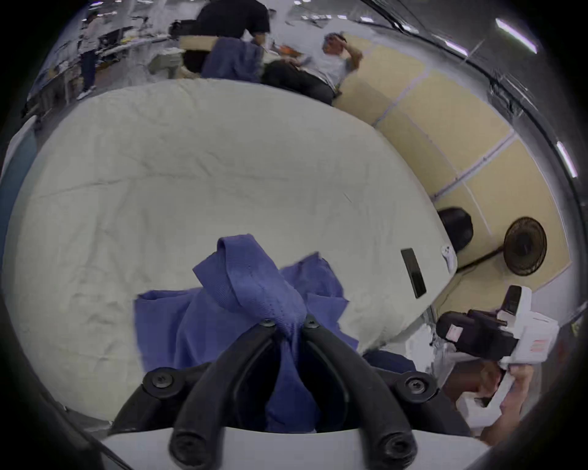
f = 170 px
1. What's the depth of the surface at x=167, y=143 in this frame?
12.5in
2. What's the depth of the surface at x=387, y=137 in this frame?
53.6in
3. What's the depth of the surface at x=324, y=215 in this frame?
16.3in
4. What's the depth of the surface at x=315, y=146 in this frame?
21.6in
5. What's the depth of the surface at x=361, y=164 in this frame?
24.7in
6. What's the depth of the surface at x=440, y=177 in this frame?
39.5in
